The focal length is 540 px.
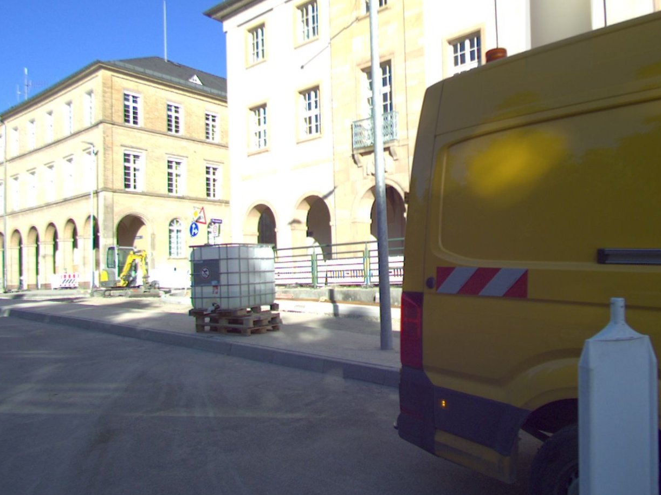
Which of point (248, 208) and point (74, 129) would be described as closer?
point (248, 208)

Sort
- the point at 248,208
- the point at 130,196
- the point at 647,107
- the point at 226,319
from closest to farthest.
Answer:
the point at 647,107 < the point at 226,319 < the point at 248,208 < the point at 130,196

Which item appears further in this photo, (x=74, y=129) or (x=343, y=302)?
(x=74, y=129)

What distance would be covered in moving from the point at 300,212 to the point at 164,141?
1838 centimetres

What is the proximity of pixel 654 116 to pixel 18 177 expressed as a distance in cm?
4889

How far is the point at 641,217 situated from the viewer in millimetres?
2174

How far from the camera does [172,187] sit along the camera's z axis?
125ft

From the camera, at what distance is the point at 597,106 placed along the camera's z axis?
2.36 meters

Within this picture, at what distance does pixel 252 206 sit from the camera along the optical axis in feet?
82.4

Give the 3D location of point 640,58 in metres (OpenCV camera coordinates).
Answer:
(1.35, -0.80, 2.24)

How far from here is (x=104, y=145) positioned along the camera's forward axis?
34.7 meters

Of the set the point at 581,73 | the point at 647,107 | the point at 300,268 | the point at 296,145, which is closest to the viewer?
the point at 647,107

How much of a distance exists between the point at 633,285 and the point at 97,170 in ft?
120

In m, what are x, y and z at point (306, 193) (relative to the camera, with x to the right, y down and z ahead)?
(-0.96, -2.20, 22.72)

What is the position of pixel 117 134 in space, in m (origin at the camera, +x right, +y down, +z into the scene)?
(-13.23, -6.90, 35.35)

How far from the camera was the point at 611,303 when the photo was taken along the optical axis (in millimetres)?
2231

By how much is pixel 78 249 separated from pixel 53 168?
24.9ft

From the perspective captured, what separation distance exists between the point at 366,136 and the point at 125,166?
2118 centimetres

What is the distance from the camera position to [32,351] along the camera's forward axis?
9170 mm

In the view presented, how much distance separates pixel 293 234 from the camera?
76.2 feet

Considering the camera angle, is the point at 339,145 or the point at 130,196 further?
the point at 130,196

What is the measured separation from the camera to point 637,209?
219cm

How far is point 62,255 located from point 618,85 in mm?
41295
